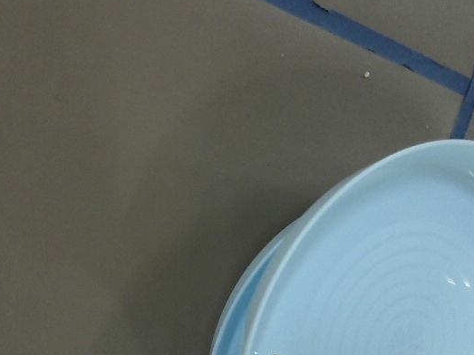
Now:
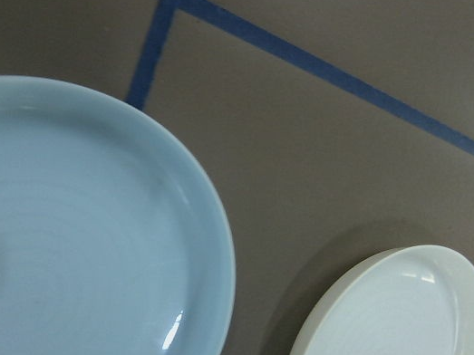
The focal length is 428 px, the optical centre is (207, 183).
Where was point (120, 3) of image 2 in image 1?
[438, 104]
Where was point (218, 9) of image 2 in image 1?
out of view
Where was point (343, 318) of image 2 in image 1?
out of view
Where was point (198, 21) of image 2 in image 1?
out of view
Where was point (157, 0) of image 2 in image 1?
[463, 98]
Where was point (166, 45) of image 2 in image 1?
[466, 135]
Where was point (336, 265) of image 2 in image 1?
out of view
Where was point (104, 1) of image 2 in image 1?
[427, 104]
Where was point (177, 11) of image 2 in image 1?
out of view
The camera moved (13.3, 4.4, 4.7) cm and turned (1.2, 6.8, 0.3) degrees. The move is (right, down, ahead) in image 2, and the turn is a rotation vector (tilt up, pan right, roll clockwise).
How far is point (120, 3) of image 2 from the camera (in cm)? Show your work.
Match in image 1: (438, 104)
Lens distortion: small
Corrected for the turn = (438, 104) rotated by (-1.2, -6.8, -0.3) degrees = (375, 116)
Parallax in x = 375 - 120 = 255 px
Pixels from centre = 375 - 207 = 168 px
Depth = (focal length * move right - pixels from centre * move ahead) / parallax = (428 * 13.3 - 168 * 4.7) / 255 = (5692.4 - 789.6) / 255 = 4902.8 / 255 = 19.2 cm
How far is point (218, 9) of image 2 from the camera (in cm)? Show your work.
Match in image 1: out of view, so can't triangulate
Estimated depth ≈ 21.2 cm
